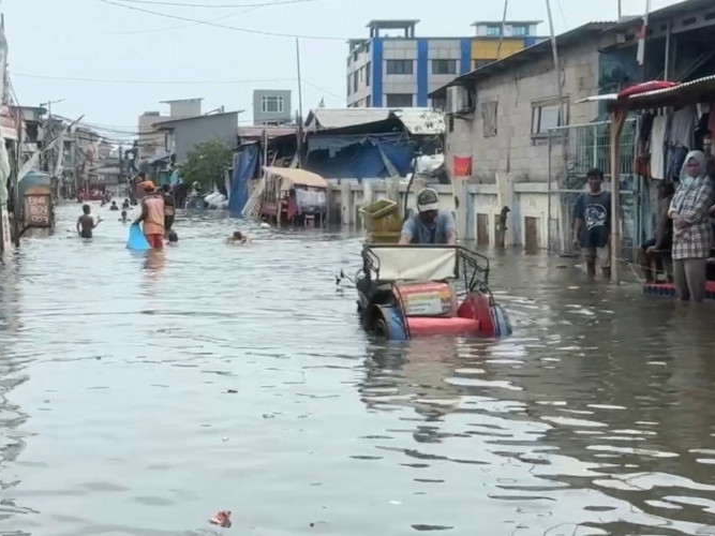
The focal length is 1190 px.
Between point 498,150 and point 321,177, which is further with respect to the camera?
point 321,177

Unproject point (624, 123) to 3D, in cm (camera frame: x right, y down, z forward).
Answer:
(387, -209, 1722)

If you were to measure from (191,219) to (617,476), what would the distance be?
1718 inches

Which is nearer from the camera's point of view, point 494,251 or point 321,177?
point 494,251

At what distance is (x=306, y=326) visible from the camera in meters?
12.6

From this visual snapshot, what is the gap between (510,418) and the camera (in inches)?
301

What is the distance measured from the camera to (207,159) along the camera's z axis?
69676mm

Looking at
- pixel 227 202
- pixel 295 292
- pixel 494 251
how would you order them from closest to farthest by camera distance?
pixel 295 292 → pixel 494 251 → pixel 227 202

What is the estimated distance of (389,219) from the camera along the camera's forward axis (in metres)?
20.1

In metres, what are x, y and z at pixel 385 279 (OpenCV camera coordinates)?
(0.27, 0.11, 11.61)

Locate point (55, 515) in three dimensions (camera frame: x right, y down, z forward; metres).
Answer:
(-1.41, 1.15, 5.52)

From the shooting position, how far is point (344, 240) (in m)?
31.0

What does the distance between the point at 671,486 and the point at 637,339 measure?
18.2ft

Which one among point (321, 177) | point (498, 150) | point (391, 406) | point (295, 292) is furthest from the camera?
point (321, 177)

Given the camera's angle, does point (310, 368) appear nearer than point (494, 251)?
Yes

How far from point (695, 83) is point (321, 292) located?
5878mm

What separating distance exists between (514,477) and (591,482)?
1.30 feet

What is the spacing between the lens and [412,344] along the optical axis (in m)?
10.7

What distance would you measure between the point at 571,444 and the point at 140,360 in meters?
4.54

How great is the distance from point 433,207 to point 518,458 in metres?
5.68

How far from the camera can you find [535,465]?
638cm

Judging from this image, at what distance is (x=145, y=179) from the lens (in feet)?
94.5

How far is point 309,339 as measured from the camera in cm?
1154
